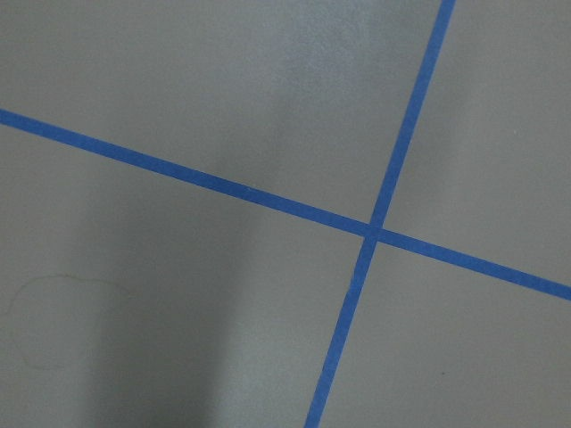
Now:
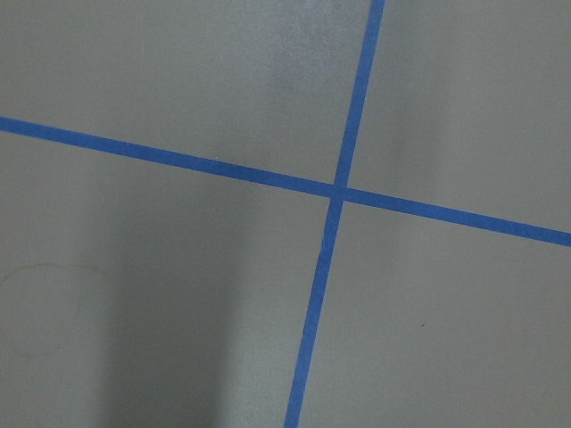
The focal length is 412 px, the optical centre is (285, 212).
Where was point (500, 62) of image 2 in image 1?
[549, 119]
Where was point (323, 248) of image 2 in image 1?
[352, 286]
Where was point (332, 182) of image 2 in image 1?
[367, 221]
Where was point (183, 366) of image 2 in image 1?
[198, 391]
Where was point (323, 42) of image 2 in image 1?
[374, 79]
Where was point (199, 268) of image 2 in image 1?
[224, 294]
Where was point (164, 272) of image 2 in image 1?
[189, 294]
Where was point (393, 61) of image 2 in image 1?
[443, 105]
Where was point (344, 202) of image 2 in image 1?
[378, 243]
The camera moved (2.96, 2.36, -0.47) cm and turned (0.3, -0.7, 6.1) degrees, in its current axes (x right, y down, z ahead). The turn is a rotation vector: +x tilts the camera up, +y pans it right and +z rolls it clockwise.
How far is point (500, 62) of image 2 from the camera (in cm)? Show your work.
Match in image 1: (549, 119)
Lens distortion: small
With the camera's turn undone = (549, 119) rotated by (-0.3, 0.7, -6.1) degrees = (544, 93)
Shift in x = 544 - 500 = 44 px
Pixels from centre = 544 - 285 = 259 px
Depth = (focal length * move right - pixels from centre * move ahead) / shift = (412 * 2.96 - 259 * (-0.47)) / 44 = (1219.52 - (-121.73)) / 44 = 1341.25 / 44 = 30.5 cm
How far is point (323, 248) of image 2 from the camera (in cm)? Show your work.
Match in image 1: (352, 286)
Lens distortion: small
With the camera's turn undone = (352, 286) rotated by (-0.3, 0.7, -6.1) degrees = (365, 281)
Shift in x = 365 - 323 = 42 px
Pixels from centre = 365 - 285 = 80 px
Depth = (focal length * move right - pixels from centre * move ahead) / shift = (412 * 2.96 - 80 * (-0.47)) / 42 = (1219.52 - (-37.6)) / 42 = 1257.12 / 42 = 29.9 cm
